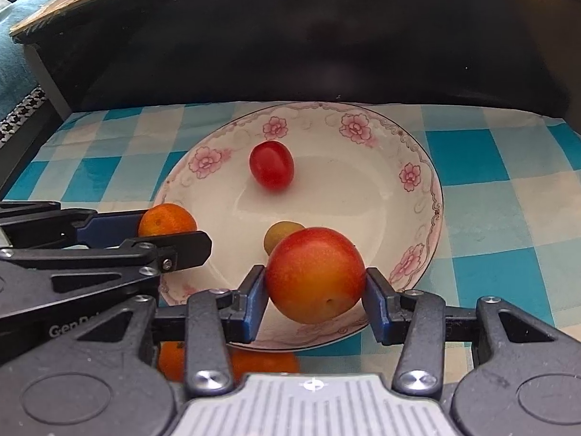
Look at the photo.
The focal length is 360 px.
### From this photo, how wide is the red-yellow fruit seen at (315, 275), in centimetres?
Looks like 3.6 centimetres.

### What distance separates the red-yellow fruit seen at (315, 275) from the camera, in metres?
Close to 0.119 metres.

